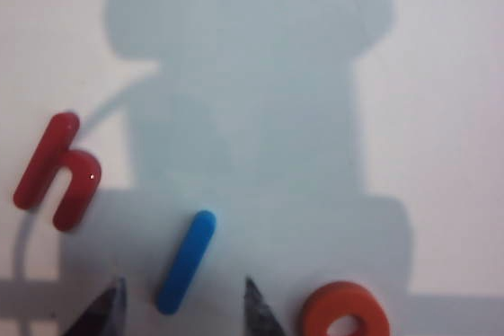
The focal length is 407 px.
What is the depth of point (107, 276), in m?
0.128
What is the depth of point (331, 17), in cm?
11.9
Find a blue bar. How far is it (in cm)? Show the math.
Position in the image: (186, 260)
Edge pixels: (161, 313), (209, 211)
Size in pixels = √((209 − 161)² + (313 − 211)²) = 113 px
Actual size ≈ 3.4 cm
Distance from the camera = focal length × actual size / size in pixels = 407 × 3.4 / 113 = 12.2 cm
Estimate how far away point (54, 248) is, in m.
0.128
